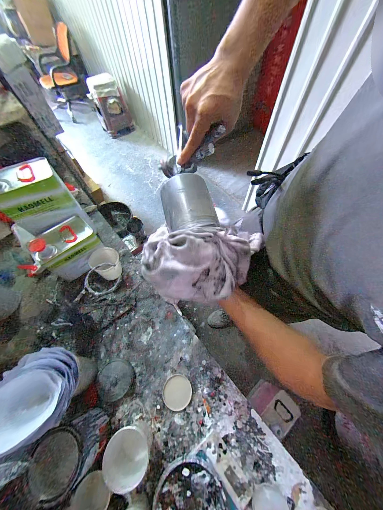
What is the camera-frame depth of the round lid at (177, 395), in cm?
48.7
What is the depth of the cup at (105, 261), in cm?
63.9
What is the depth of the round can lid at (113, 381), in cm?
49.0
